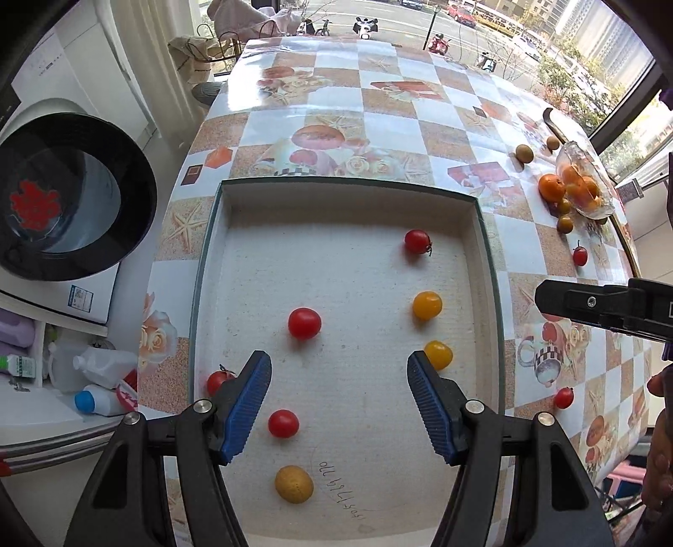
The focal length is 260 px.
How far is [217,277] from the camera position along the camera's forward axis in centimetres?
18.1

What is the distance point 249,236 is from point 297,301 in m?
0.07

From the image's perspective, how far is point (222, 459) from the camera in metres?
0.06

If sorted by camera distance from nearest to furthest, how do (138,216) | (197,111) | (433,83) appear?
1. (433,83)
2. (138,216)
3. (197,111)

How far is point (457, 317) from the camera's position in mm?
191

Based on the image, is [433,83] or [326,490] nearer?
[326,490]

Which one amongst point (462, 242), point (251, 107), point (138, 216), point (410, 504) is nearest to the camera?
point (410, 504)

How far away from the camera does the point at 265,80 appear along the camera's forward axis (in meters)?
0.26

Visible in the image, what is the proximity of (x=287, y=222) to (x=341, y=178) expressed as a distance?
0.06m

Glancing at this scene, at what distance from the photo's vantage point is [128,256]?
2.376ft

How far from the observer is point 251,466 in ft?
0.48

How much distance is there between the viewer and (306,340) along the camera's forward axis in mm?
177

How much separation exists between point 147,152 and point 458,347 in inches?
55.48

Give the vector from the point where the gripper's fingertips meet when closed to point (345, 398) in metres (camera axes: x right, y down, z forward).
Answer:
(0.005, 0.041, 0.037)

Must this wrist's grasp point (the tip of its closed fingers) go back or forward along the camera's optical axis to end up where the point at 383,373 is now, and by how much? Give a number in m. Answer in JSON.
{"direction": "forward", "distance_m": 0.043}

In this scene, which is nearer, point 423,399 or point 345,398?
point 423,399

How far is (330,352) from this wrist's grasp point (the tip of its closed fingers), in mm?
46

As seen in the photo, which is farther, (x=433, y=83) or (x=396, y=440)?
(x=433, y=83)

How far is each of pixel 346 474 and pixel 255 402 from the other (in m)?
0.11

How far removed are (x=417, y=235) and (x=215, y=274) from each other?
0.15m

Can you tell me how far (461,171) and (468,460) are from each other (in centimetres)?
27.0

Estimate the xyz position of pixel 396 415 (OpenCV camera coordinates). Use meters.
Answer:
(0.041, 0.090, 0.166)

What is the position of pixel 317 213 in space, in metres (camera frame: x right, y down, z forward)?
(-0.018, -0.060, 0.205)

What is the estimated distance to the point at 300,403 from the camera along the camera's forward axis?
0.538ft

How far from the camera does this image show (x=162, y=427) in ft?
0.20

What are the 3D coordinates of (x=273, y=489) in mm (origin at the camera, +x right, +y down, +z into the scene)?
(-48, 148, 143)

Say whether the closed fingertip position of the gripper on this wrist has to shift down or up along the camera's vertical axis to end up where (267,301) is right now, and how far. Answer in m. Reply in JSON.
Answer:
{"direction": "up", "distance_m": 0.025}
